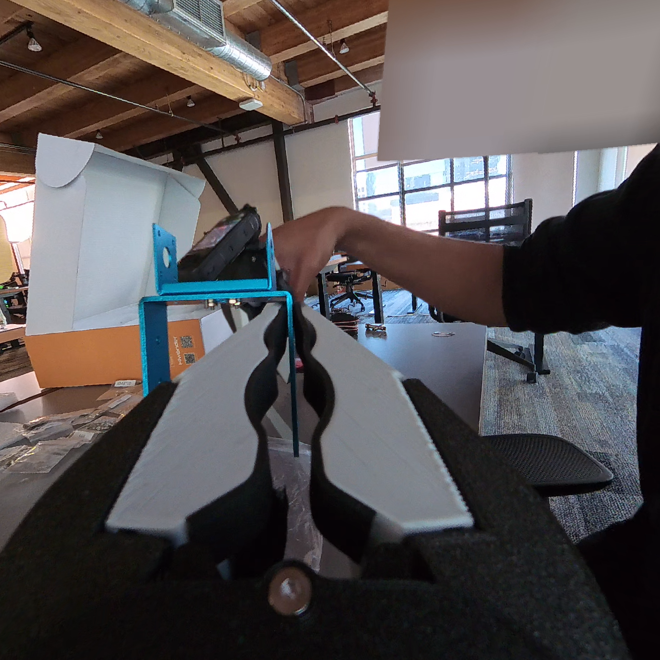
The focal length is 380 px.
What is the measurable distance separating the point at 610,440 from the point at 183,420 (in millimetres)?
2015

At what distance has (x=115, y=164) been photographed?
0.61 meters

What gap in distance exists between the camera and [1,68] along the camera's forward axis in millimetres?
4212

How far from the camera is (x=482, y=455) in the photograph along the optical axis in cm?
7.8

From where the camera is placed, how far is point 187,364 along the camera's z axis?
0.52m

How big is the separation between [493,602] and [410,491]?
19 millimetres

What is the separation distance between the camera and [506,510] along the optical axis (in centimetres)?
6.8

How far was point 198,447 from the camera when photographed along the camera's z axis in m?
0.07

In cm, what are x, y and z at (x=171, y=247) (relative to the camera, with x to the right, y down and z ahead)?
(-6.3, -3.2, 14.7)

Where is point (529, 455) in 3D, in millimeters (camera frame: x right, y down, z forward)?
(218, 142, 445)

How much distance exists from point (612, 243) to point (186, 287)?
1.150 ft

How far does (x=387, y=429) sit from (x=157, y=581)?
50 millimetres

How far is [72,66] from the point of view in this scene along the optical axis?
4.04 m

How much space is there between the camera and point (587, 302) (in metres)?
0.37

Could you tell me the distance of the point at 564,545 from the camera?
63 mm

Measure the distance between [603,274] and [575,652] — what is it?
370mm

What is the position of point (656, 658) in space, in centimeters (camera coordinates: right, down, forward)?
(15.7, 16.1, 19.7)
